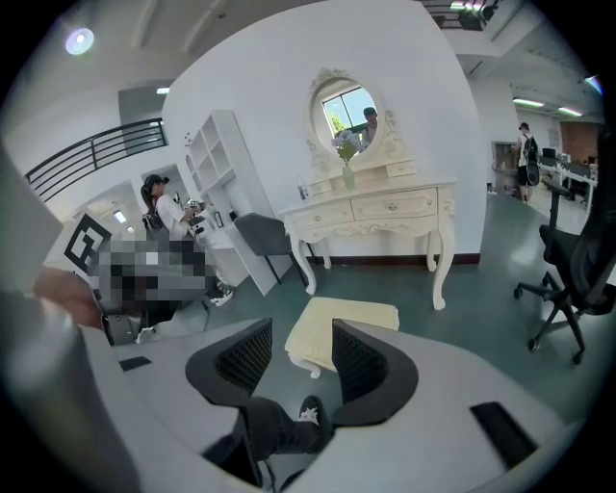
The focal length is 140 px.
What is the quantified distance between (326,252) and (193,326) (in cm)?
168.5

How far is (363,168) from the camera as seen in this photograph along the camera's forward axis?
82.5cm

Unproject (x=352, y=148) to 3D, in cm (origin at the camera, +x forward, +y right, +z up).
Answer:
(61.1, 21.8, 46.9)

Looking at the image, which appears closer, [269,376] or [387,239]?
[269,376]

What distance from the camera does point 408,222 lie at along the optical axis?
58.2 centimetres

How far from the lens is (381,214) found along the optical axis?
643 mm

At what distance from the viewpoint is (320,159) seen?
0.993m

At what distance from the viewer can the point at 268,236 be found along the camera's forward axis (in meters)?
1.062

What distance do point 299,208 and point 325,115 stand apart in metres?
0.727

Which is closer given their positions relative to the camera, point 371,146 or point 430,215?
point 430,215

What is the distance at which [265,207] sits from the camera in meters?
1.458

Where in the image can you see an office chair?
(570, 274)

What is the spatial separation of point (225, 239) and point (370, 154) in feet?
4.257

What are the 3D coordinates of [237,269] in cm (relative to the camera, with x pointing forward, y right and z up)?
(177.6, -90.9, -29.9)

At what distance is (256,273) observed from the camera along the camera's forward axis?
52.76 inches

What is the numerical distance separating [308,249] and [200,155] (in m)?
1.766

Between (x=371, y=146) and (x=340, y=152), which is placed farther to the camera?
(x=371, y=146)

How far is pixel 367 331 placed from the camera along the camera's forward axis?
83 millimetres
